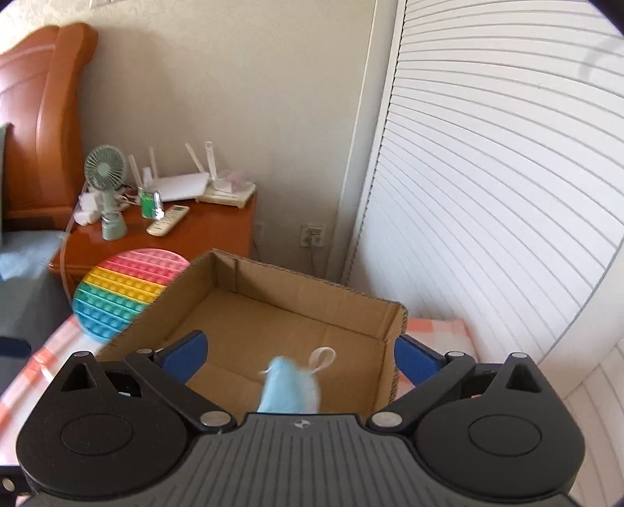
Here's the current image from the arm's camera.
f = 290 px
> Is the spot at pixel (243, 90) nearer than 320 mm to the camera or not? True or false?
false
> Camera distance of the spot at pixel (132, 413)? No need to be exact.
51 mm
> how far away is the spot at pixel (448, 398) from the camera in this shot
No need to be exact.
68 mm
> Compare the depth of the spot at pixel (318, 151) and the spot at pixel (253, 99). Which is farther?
the spot at pixel (318, 151)
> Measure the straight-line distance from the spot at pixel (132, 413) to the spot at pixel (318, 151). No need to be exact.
870 mm
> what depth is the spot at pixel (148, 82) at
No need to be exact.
624 mm
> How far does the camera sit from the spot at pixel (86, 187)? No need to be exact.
657 mm
